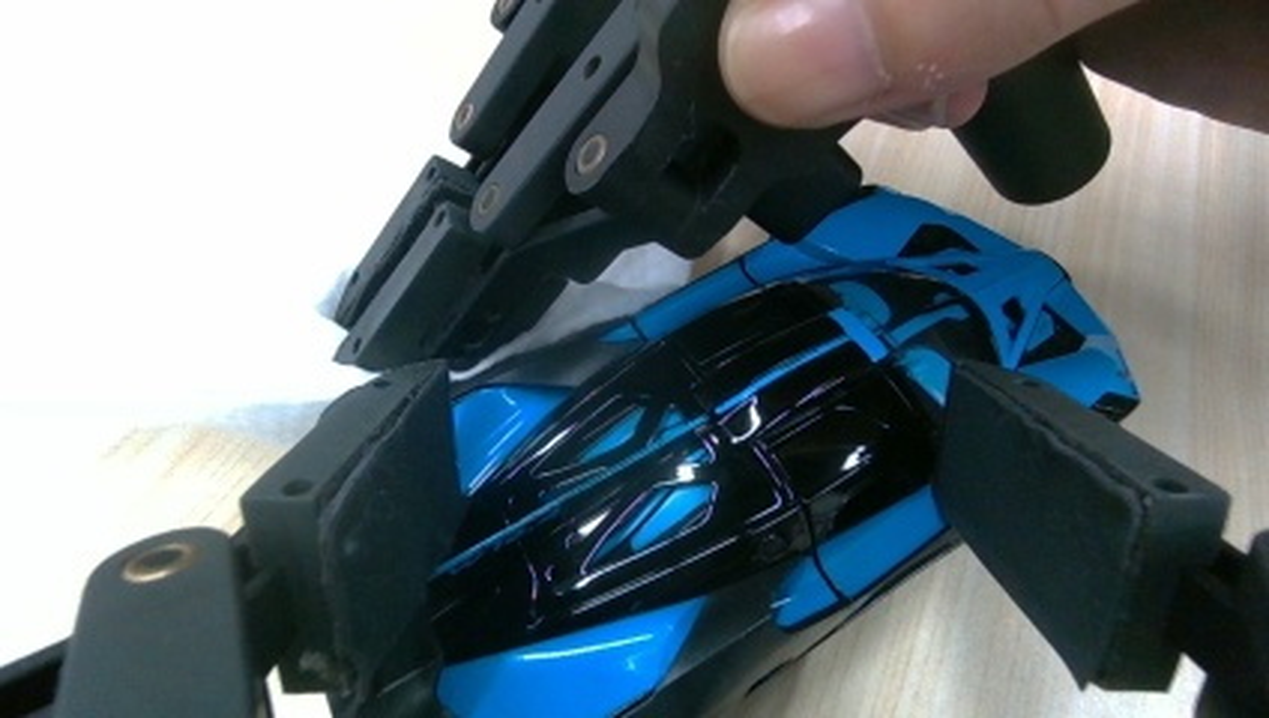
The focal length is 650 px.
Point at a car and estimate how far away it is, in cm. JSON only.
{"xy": [698, 447], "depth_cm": 8.5}
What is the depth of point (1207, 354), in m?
0.148
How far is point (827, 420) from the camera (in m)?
0.090
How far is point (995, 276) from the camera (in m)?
0.109
